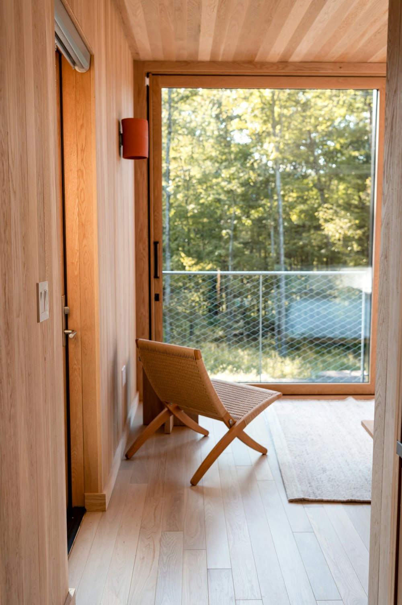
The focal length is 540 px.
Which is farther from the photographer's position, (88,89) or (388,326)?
(88,89)

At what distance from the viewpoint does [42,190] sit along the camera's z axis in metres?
1.52

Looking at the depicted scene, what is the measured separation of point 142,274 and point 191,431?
1276 mm

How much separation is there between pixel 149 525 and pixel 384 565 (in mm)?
1253

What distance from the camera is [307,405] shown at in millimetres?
4176

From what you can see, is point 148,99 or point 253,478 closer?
point 253,478

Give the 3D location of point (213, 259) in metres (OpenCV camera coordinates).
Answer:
(0.10, -0.34, 4.29)

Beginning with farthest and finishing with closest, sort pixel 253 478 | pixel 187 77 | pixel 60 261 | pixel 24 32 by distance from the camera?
pixel 187 77, pixel 253 478, pixel 60 261, pixel 24 32

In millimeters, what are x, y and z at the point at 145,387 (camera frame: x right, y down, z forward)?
(-363, 559, 3561)

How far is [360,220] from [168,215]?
152 cm

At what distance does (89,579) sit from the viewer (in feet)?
6.72

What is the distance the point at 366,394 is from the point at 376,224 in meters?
1.36

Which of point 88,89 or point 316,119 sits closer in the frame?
point 88,89

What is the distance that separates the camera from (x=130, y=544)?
2.29m

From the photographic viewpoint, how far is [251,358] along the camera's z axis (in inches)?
174

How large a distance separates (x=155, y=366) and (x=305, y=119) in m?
2.36

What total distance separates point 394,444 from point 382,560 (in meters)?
0.35

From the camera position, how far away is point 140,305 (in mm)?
4215

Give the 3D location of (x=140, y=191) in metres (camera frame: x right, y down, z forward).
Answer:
(-0.46, -0.84, 4.12)

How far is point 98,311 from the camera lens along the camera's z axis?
2488 millimetres

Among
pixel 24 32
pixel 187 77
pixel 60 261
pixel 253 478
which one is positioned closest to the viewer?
pixel 24 32

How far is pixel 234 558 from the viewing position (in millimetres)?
2215

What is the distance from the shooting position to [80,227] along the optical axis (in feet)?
7.91
